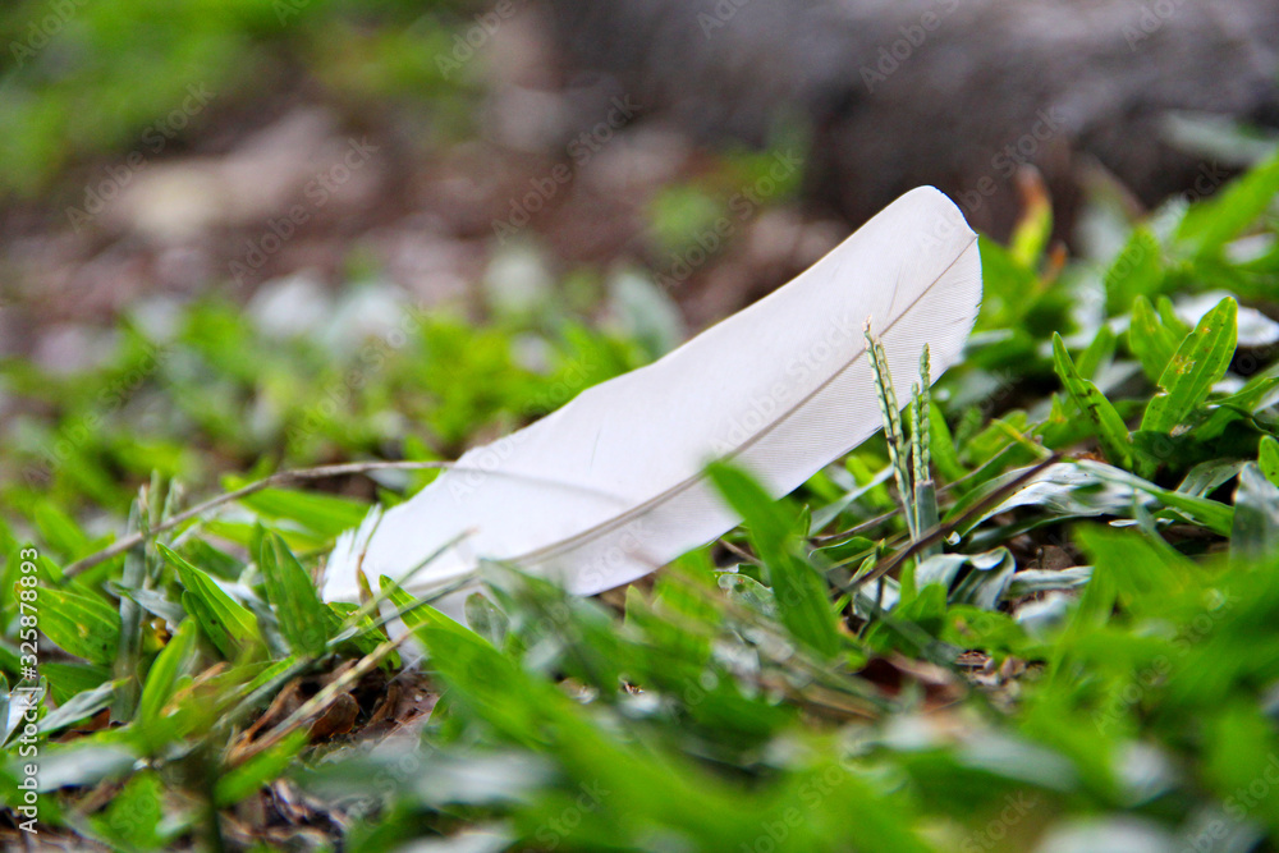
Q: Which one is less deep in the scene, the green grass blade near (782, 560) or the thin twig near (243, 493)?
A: the green grass blade
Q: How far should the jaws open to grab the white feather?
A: 1.2 inches
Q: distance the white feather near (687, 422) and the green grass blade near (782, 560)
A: 1.4 inches
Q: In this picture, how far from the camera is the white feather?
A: 8.4 inches
